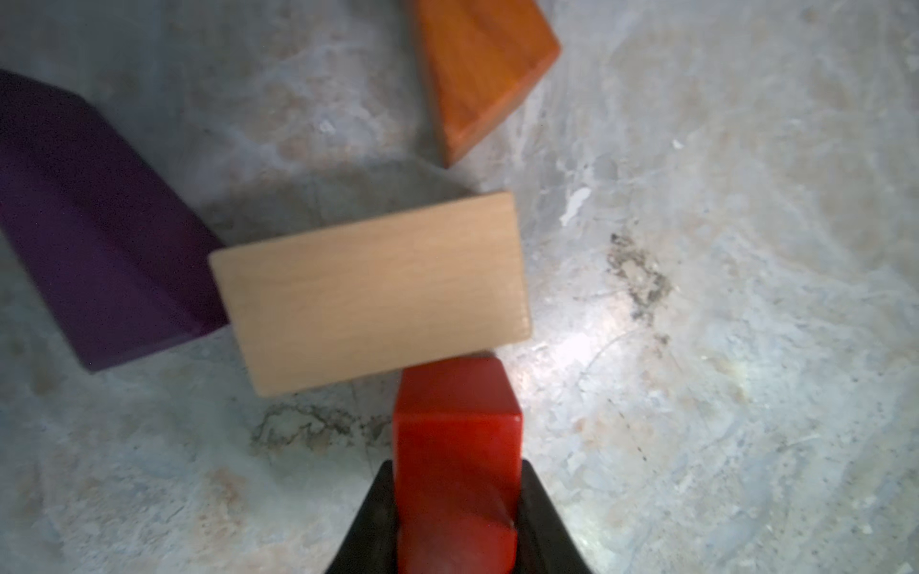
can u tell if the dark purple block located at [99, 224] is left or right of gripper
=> It's left for the dark purple block located at [99, 224].
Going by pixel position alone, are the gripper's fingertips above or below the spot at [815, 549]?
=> The gripper's fingertips appear above the spot at [815, 549] in the photo.
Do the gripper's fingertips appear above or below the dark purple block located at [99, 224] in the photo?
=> The gripper's fingertips appear below the dark purple block located at [99, 224] in the photo.
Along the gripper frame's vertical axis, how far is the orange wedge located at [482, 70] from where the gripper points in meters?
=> Roughly 0.095 metres up.
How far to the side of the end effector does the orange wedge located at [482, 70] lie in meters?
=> 0.005 metres right or so.
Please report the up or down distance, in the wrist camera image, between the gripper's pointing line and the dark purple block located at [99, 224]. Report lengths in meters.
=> Target offset 0.071 metres up.
